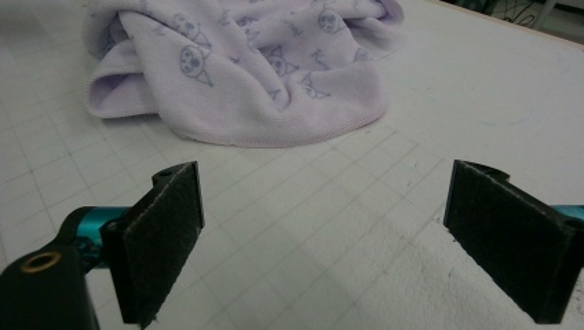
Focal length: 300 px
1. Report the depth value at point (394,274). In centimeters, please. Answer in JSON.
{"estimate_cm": 15.0}
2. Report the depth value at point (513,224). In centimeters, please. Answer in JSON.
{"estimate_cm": 7.2}
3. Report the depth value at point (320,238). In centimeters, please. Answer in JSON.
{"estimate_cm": 16.3}
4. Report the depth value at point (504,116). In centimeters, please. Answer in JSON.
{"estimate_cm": 24.0}
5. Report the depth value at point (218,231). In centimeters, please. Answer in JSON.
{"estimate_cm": 16.4}
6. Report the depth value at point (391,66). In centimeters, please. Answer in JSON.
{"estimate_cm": 28.5}
